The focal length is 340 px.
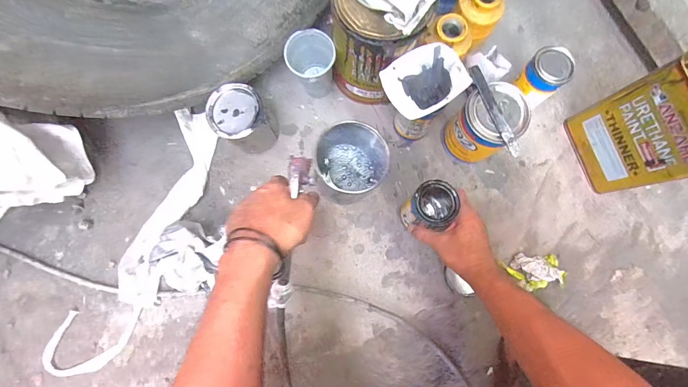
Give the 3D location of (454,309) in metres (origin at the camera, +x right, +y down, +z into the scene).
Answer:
(0.202, 0.212, 0.620)

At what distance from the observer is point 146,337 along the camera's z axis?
624mm

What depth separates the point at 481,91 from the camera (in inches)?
21.89

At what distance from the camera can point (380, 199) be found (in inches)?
26.19

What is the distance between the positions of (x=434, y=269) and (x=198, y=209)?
47.2 centimetres

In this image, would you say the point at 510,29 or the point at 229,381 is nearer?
the point at 229,381

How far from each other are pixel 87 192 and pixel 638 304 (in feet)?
3.567

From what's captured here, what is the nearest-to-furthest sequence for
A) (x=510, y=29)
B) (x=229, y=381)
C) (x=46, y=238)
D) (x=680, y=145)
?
(x=229, y=381)
(x=680, y=145)
(x=46, y=238)
(x=510, y=29)

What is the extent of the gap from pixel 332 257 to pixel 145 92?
42.8 cm

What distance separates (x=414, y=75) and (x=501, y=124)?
16.2 centimetres

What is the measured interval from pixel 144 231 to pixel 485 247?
1.998 ft

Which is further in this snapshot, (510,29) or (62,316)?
(510,29)

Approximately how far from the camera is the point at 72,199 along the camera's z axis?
2.188ft

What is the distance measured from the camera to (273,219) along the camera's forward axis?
338 mm

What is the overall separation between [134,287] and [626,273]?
0.929 meters

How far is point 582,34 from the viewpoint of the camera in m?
0.726

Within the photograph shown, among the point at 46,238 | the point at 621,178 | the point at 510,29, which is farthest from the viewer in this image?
the point at 510,29

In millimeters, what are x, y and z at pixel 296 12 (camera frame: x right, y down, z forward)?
(-81, -307, 575)

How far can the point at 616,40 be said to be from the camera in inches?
28.31

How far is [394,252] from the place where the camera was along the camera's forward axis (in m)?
0.647

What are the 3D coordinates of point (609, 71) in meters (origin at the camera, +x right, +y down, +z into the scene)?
(0.565, -0.259, 0.720)

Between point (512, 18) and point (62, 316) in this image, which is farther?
point (512, 18)

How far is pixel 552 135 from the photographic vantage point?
691 millimetres
